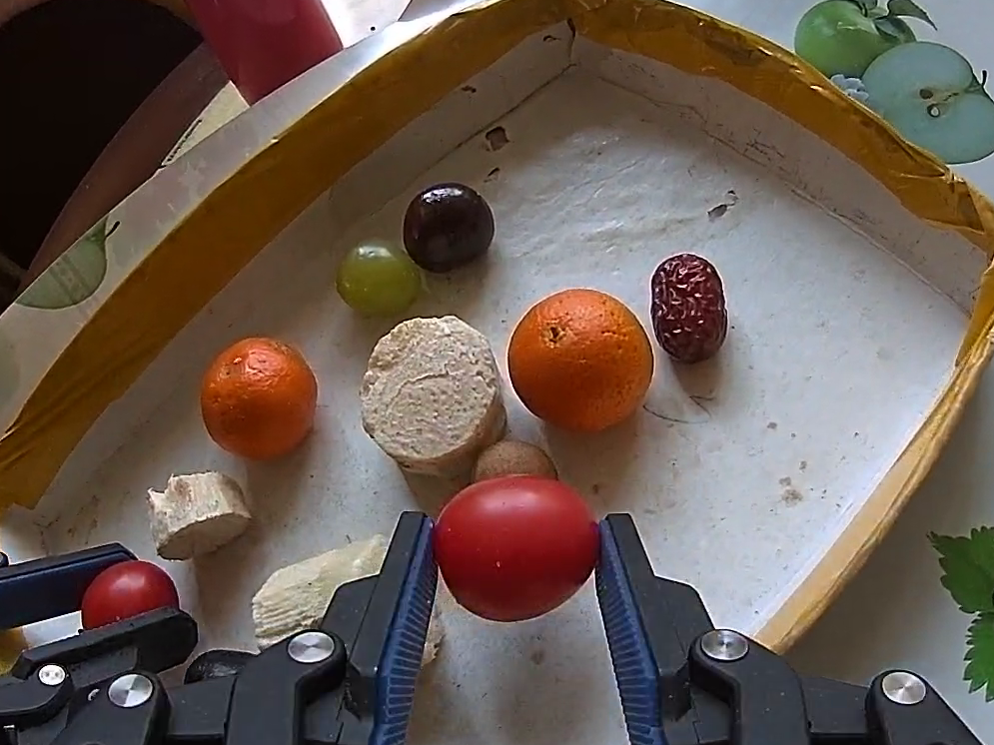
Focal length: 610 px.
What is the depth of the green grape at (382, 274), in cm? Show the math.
True span ≈ 2.3 cm
Endpoints: (351, 306), (404, 253)
Apparent span = sqrt((404 - 351)^2 + (306 - 253)^2) = 75 px
Distance = focal length * true span / apparent span = 610 * 2.3 / 75 = 18.7 cm
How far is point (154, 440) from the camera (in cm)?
19.1
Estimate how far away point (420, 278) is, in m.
0.18
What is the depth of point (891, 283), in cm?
15.6
